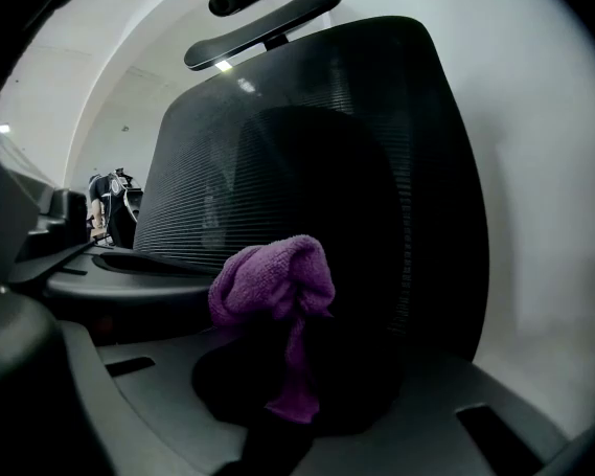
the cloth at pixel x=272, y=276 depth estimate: 83 millimeters
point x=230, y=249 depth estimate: 142 millimeters
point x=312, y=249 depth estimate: 87 millimeters
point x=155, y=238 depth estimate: 200 millimeters
